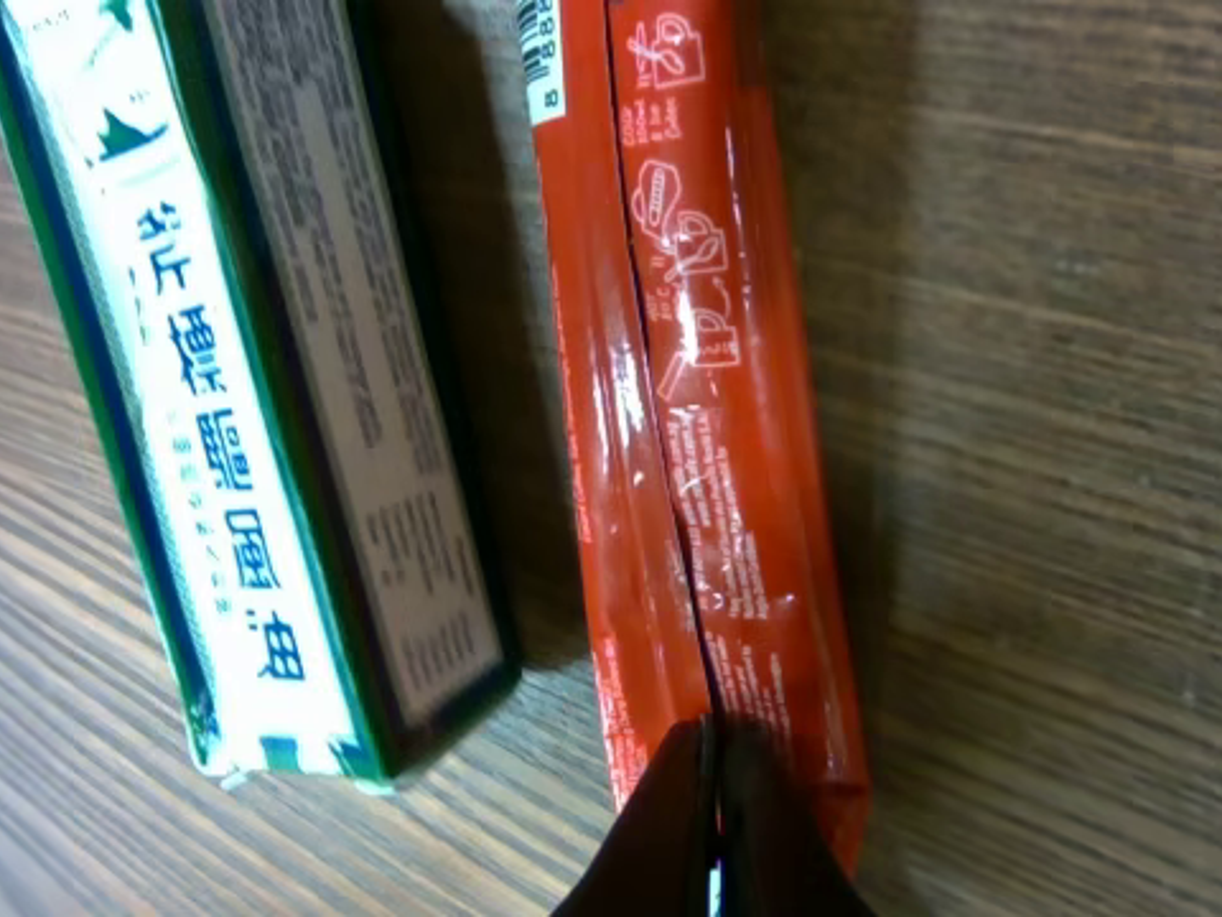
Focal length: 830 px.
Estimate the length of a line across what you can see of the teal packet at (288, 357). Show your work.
Actual size ≈ 3.9 cm
Endpoints: (95, 418), (435, 311)
Apparent size = sqrt((435 - 95)^2 + (418 - 311)^2) = 356 px
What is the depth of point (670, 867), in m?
0.061
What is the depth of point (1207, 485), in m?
0.072
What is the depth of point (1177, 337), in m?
0.070
